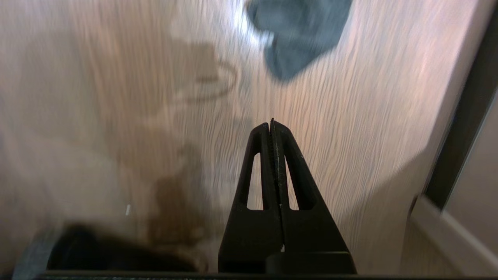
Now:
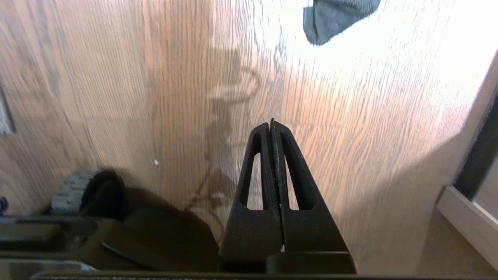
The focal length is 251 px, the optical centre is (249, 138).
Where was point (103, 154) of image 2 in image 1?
[67, 208]
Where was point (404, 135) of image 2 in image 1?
[375, 155]
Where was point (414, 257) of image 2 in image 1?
[394, 262]
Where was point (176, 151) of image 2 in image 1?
[147, 196]
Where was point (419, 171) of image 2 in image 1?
[392, 186]
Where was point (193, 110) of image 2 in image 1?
[160, 155]
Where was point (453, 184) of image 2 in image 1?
[423, 194]
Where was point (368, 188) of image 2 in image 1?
[345, 207]
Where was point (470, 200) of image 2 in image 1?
[440, 209]
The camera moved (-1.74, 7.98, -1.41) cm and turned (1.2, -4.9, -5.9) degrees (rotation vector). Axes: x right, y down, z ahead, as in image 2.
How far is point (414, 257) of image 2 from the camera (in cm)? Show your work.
Match in image 1: (394, 262)
Lens distortion: small
Without the rotation = (394, 262) rotated by (-1.2, 4.9, 5.9) degrees = (411, 292)
Shift in y = 292 − 257 = 35 px
Pixels from centre = 292 − 138 = 154 px
Depth = (focal length × move down − pixels from centre × move ahead) ÷ shift = (251 × 7.98 − 154 × (-1.41)) ÷ 35 = (2002.98 − (-217.14)) ÷ 35 = 2220.12 ÷ 35 = 63.4 cm
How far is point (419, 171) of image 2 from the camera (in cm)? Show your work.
Match in image 1: (392, 186)
Lens distortion: small
Without the rotation = (392, 186) rotated by (-1.2, 4.9, 5.9) degrees = (416, 211)
Shift in y = 211 − 171 = 40 px
Pixels from centre = 211 − 138 = 73 px
Depth = (focal length × move down − pixels from centre × move ahead) ÷ shift = (251 × 7.98 − 73 × (-1.41)) ÷ 40 = (2002.98 − (-102.93)) ÷ 40 = 2105.91 ÷ 40 = 52.6 cm
